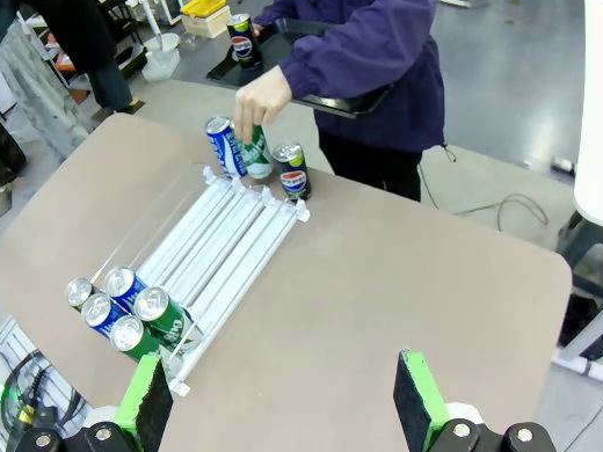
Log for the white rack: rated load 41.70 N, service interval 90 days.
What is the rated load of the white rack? 41.70 N
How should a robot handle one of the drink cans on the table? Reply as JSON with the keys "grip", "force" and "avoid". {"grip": "around the sides of the can", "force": "gentle but firm", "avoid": "denting, shaking or pulling the tab"}
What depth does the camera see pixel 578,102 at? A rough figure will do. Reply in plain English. It's roughly 200 cm from the lens.
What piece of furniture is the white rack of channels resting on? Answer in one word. Table
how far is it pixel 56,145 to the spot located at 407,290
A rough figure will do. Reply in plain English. About 232 cm, straight-line.
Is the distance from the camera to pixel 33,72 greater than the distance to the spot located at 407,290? yes
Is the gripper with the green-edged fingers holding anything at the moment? No, its two fingers are apart with nothing held between them.
